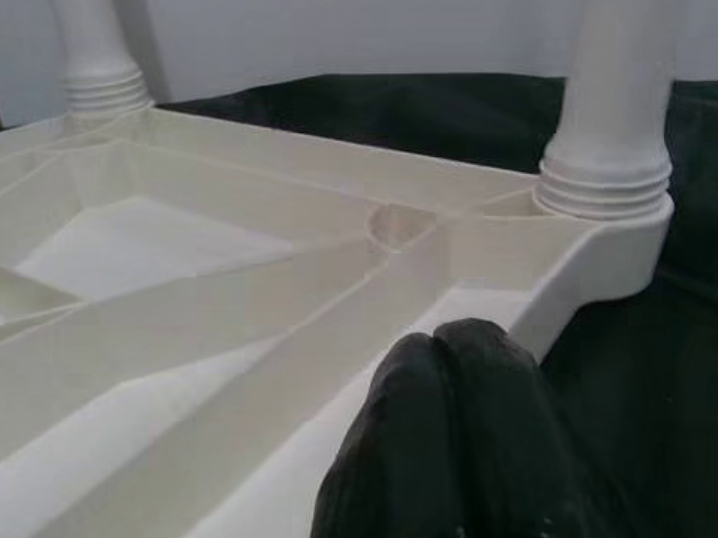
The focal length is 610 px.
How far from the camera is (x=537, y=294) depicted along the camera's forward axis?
0.191 metres

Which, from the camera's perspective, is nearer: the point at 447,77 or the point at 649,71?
the point at 649,71

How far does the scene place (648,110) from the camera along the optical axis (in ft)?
0.646

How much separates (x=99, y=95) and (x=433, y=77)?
0.771 ft

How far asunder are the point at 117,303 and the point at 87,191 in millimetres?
182

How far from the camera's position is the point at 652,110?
0.197 m

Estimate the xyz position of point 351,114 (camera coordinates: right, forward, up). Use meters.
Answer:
(-0.005, 0.444, 0.111)

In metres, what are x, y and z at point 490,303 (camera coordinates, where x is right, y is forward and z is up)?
(0.048, 0.221, -0.013)

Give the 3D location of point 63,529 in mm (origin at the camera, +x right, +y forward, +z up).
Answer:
(-57, 117, -50)

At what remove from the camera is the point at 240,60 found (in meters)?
0.486

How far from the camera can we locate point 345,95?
18.03 inches

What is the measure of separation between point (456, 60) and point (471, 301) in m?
0.307

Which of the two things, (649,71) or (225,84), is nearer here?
(649,71)

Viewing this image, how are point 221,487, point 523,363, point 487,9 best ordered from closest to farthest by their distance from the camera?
point 523,363
point 221,487
point 487,9

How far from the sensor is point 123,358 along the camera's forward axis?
190mm

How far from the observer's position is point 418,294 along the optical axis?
215 mm

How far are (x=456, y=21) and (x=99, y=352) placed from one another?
381mm

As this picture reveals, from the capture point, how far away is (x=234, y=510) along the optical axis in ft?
0.470

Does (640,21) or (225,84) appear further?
(225,84)

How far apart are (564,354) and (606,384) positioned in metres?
0.019

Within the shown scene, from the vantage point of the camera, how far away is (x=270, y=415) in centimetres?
16.5

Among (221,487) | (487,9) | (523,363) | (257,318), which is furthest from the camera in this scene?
(487,9)

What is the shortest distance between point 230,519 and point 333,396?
5.3 centimetres
